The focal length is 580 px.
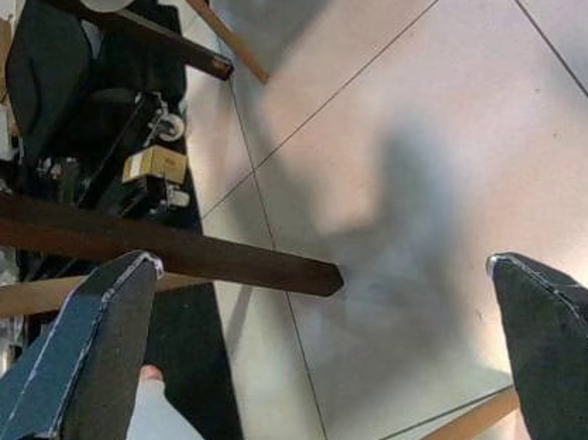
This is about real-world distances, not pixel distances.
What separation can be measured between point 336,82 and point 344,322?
0.440m

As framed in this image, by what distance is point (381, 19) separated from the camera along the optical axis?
3.321ft

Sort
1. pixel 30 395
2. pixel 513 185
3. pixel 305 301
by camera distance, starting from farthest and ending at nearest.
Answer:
pixel 305 301 → pixel 513 185 → pixel 30 395

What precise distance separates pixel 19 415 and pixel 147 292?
0.039 m

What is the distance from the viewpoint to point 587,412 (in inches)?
3.21

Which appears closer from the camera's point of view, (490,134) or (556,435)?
(556,435)

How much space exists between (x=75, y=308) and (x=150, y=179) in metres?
1.296

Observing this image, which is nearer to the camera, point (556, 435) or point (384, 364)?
point (556, 435)

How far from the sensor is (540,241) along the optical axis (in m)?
0.736

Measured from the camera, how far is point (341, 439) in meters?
0.903

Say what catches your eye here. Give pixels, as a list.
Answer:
- table rail (85, 233)

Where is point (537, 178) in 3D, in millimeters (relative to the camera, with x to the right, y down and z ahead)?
(315, -55, 751)

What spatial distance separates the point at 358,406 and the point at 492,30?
0.593 m

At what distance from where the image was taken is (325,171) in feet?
3.438

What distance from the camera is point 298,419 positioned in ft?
3.205

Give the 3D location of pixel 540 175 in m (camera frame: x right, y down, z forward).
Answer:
(0.318, -0.059, 0.750)

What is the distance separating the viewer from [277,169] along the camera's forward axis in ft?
3.795

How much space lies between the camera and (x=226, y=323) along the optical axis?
1182mm
